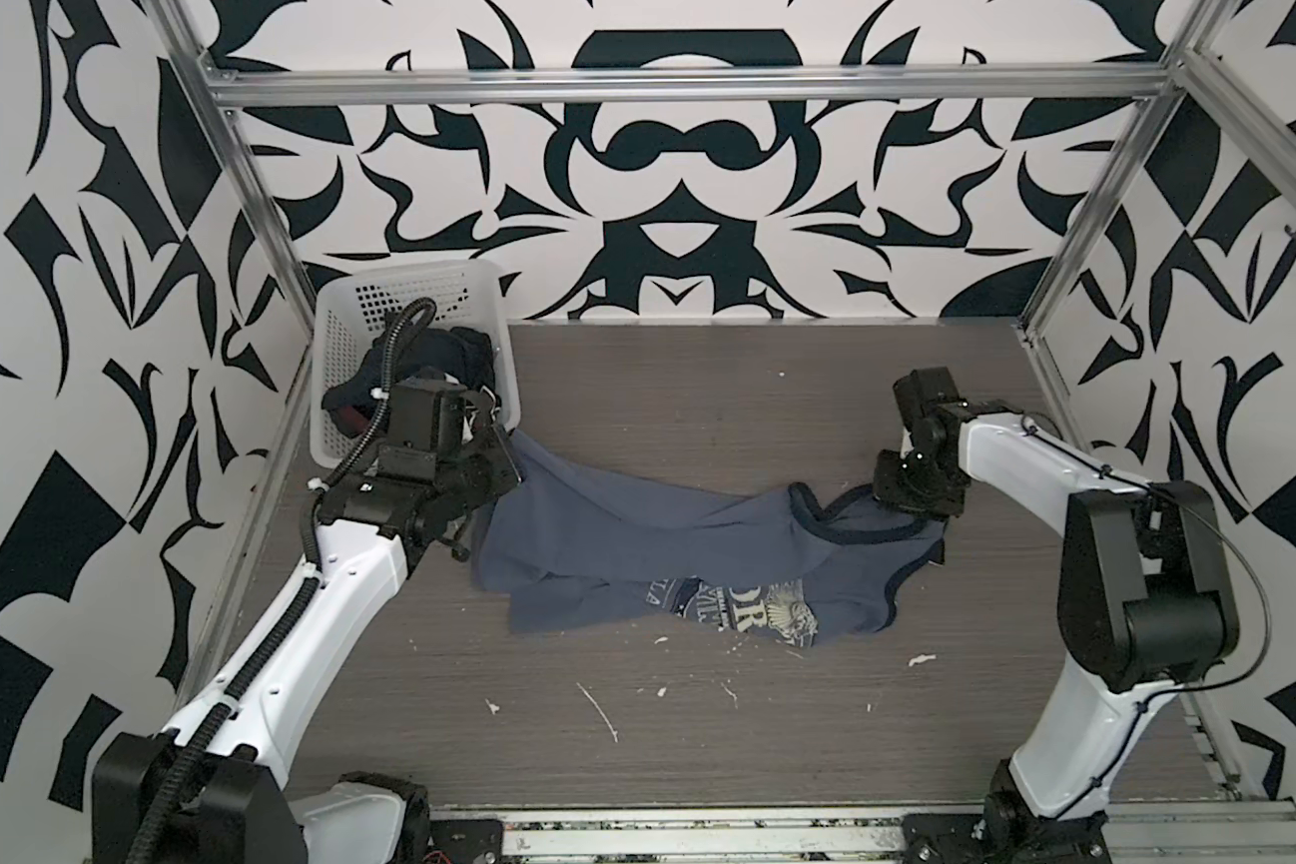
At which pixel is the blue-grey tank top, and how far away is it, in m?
(562, 541), 0.900 m
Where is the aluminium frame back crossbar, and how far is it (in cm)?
(220, 89), 94.5 cm
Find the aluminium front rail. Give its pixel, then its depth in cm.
(1251, 861), 76.6 cm
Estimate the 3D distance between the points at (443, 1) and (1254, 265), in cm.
96.6
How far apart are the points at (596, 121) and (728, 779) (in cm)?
81.9
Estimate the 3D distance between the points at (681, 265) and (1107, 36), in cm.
62.3
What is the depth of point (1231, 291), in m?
0.87
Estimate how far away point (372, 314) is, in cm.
118.1
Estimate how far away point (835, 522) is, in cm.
97.0
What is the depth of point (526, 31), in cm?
92.6
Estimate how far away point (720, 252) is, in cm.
117.1
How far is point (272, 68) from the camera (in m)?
0.96
